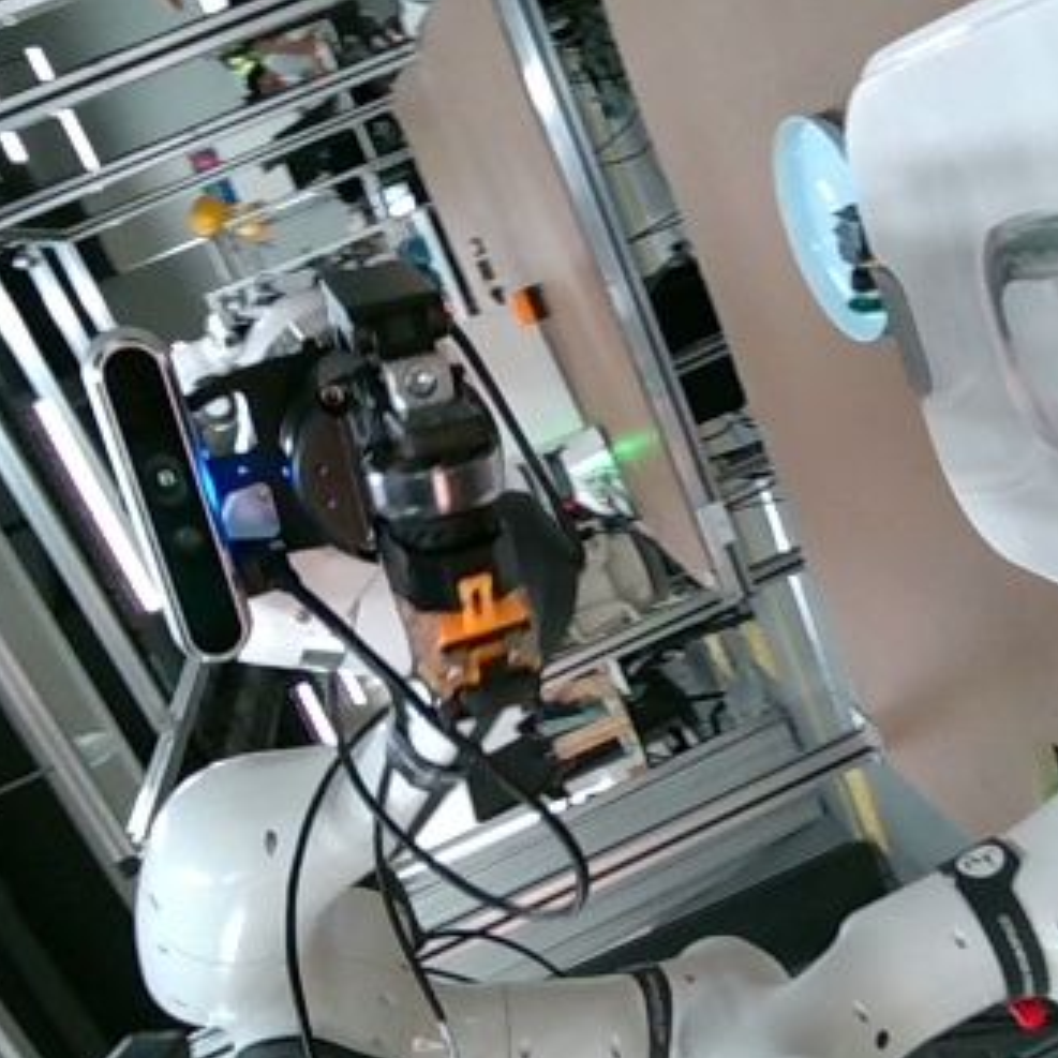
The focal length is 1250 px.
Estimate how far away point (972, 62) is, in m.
0.438
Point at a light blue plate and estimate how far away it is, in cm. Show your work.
Location: (815, 181)
Edge pixels: (796, 116), (849, 335)
Size in the image = sqrt((849 - 796)**2 + (335 - 116)**2) = 225 px
Physical size ~ 18.3 cm
Depth = focal length * physical size / size in the image = 1250 * 18.3 / 225 = 101.7 cm
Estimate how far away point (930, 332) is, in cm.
56.2
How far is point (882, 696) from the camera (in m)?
1.534
